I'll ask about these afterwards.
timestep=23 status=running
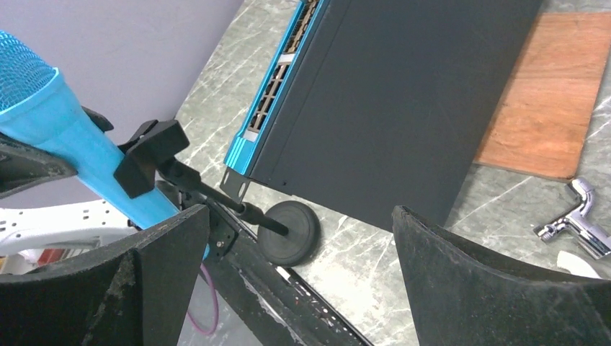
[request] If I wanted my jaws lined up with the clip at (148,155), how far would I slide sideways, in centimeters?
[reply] left 12.4 centimetres
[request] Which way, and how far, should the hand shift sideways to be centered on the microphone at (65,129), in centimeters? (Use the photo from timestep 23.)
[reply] left 14.6 centimetres
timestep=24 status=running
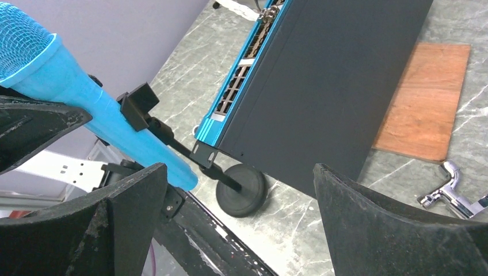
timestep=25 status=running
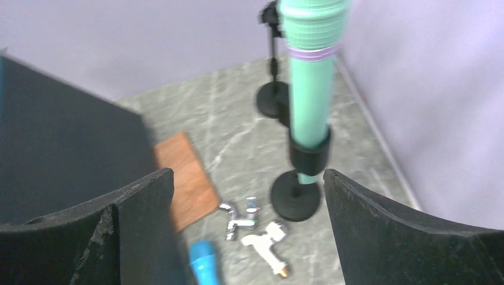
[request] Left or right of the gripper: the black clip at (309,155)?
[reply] right
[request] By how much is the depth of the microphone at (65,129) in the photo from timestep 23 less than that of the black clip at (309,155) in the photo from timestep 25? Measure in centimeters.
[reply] 5.2 centimetres
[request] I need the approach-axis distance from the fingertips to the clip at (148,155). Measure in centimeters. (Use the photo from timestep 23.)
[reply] 8.6 centimetres
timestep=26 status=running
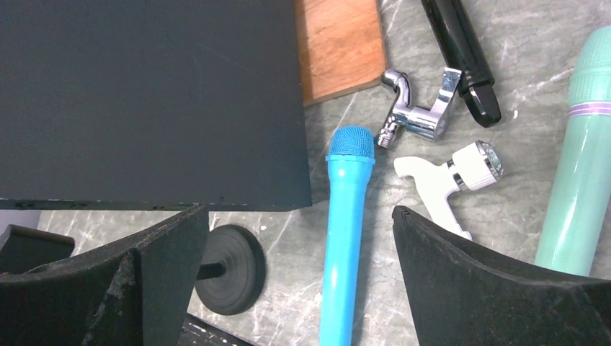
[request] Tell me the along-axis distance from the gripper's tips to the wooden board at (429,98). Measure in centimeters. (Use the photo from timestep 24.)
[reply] 25.1 centimetres
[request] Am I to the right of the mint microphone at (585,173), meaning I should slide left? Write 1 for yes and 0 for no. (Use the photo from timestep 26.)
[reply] 0
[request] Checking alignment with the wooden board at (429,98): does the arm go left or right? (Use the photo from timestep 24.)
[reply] right
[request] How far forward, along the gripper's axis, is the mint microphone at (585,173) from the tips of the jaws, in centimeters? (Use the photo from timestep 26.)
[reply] 6.1 centimetres
